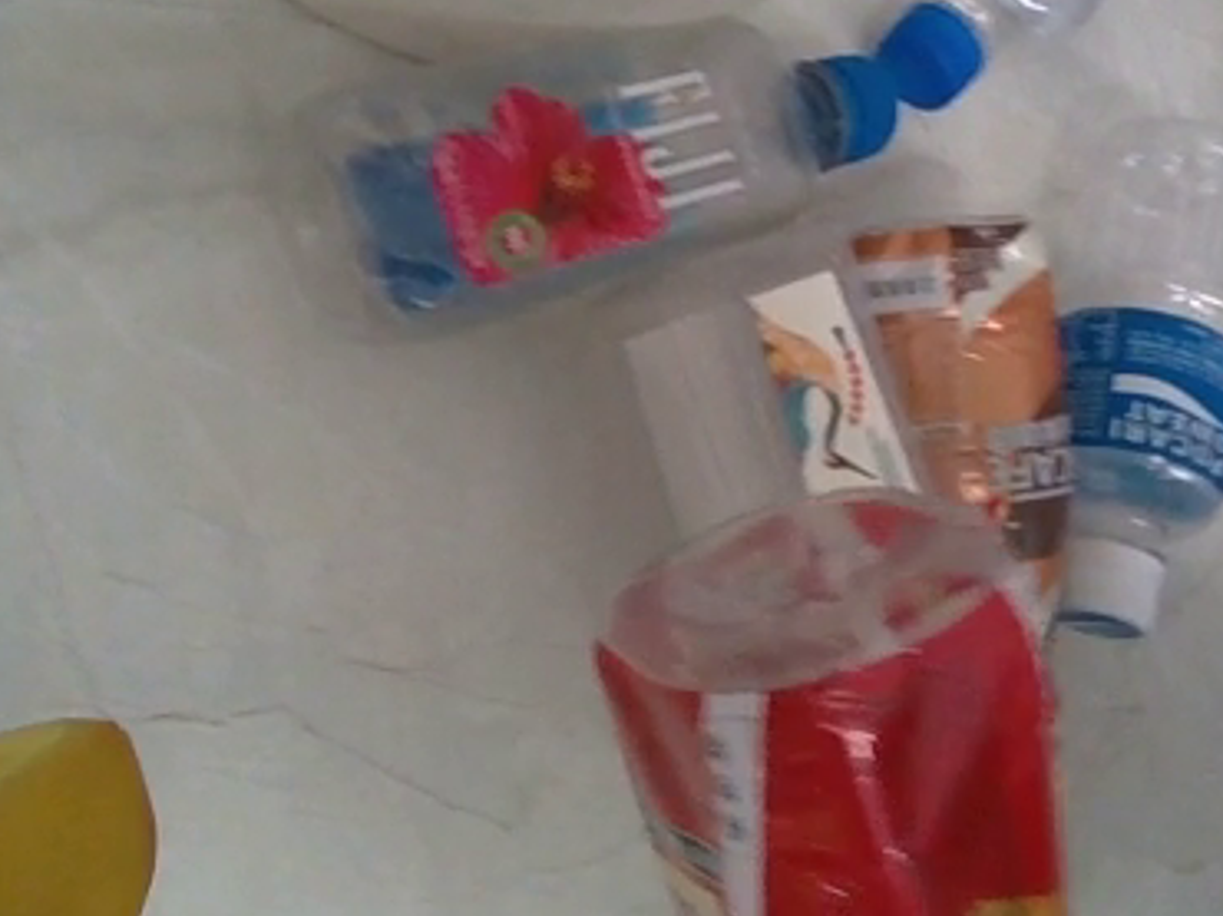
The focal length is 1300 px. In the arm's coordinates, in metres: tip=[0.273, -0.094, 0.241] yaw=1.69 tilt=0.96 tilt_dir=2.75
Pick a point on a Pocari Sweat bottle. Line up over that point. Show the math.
Pocari Sweat bottle: at (1158, 236)
Going straight down, the gripper lands at: (174, 771)
Error right in the picture ≈ 0.247 m
Error up in the picture ≈ 0.152 m
Picture right, in the arm's axes = (cos(yaw), sin(yaw)) = (cos(1.69), sin(1.69)) = (-0.119, 0.993)
Picture up, in the arm's axes = (-sin(yaw), cos(yaw)) = (-0.993, -0.119)
Move = error right × picture right + error up × picture up = 0.247 × (-0.119, 0.993) + 0.152 × (-0.993, -0.119) = (-0.180, 0.227) m
Goal = tip + move = (0.273, -0.094) + (-0.180, 0.227) = (0.093, 0.133) m
Distance to move = √((-0.180)² + 0.227²) = 0.290 m
Lined up before moving (within 0.02 m)? 0.290 ≥ 0.02, so no
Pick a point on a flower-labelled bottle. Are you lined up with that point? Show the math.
Flower-labelled bottle: at (484, 193)
Going straight down, the gripper lands at: (174, 771)
Error right in the picture ≈ 0.035 m
Error up in the picture ≈ 0.116 m
Picture right, in the arm's axes = (cos(yaw), sin(yaw)) = (cos(1.69), sin(1.69)) = (-0.119, 0.993)
Picture up, in the arm's axes = (-sin(yaw), cos(yaw)) = (-0.993, -0.119)
Move = error right × picture right + error up × picture up = 0.035 × (-0.119, 0.993) + 0.116 × (-0.993, -0.119) = (-0.119, 0.021) m
Goal = tip + move = (0.273, -0.094) + (-0.119, 0.021) = (0.154, -0.073) m
Distance to move = √((-0.119)² + 0.021²) = 0.121 m
Lined up (within 0.02 m)? 0.121 ≥ 0.02, so no
